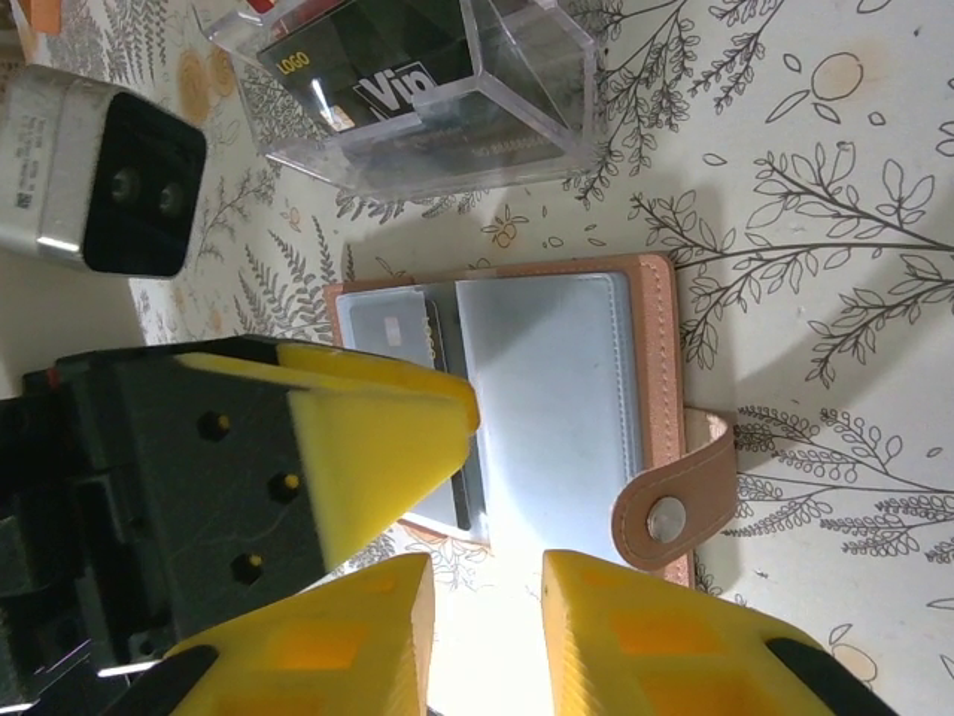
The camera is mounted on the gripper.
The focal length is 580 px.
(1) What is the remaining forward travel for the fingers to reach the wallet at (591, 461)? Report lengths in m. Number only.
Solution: 0.070
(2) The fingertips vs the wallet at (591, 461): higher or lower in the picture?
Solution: lower
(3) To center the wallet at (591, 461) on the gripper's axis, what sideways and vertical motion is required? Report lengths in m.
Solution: right by 0.031 and down by 0.026
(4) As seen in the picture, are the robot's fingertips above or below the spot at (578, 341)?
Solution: below
